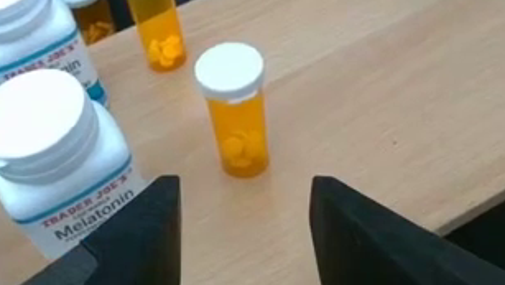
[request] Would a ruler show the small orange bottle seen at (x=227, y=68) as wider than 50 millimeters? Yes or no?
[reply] no
